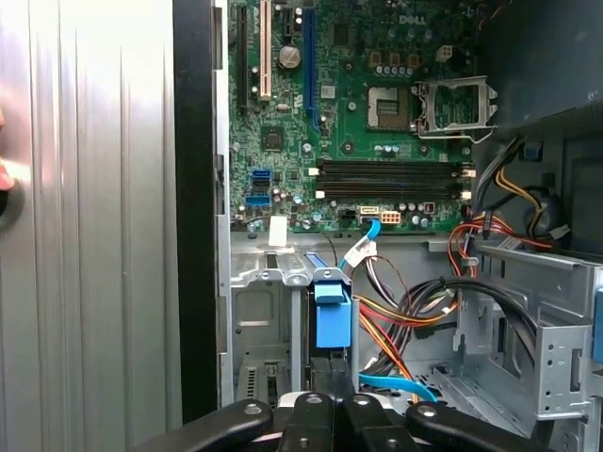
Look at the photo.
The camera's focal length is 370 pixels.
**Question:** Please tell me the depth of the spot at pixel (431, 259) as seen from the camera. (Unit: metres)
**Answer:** 0.386 metres

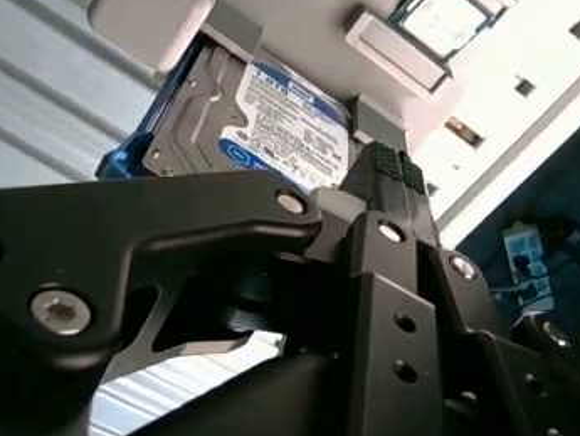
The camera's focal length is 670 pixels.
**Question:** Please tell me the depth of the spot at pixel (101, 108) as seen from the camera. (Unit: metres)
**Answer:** 0.380 metres

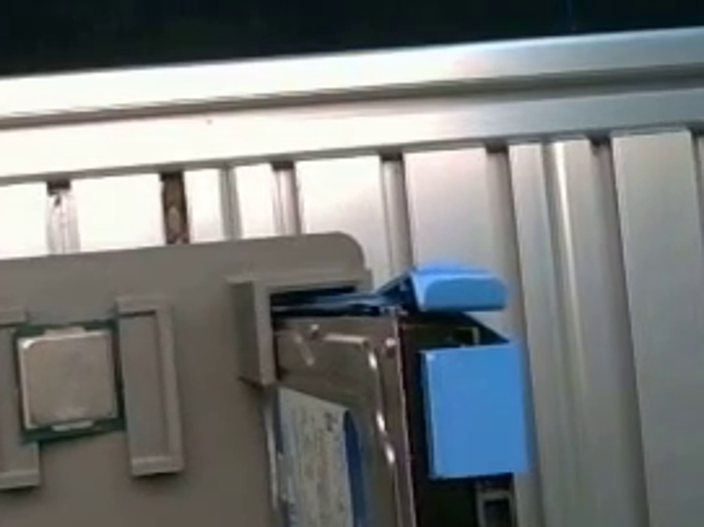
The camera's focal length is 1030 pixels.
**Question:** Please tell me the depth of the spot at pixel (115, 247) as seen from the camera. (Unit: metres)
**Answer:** 0.350 metres

